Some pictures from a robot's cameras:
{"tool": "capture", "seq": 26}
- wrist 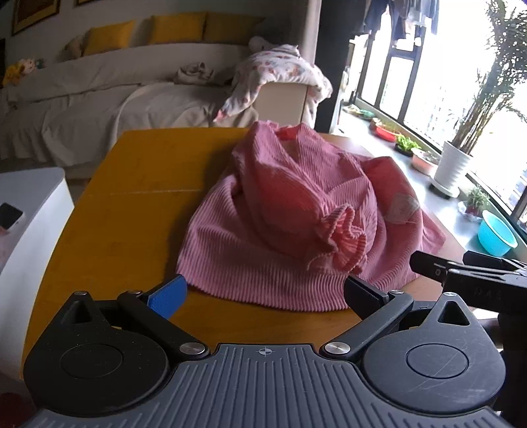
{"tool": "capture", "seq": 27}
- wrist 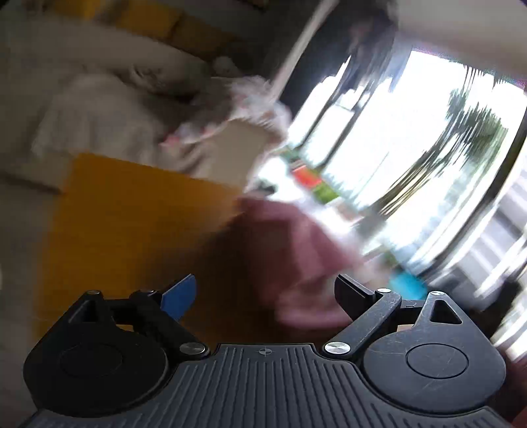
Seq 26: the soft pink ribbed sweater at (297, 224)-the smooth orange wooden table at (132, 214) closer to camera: soft pink ribbed sweater
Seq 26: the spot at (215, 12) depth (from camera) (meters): 1.258
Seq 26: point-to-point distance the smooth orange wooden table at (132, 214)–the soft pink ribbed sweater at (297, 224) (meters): 0.207
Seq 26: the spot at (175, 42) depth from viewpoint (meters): 1.299
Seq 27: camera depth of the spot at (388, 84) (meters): 2.007
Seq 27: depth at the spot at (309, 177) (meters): 3.081
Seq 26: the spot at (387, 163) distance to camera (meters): 0.382
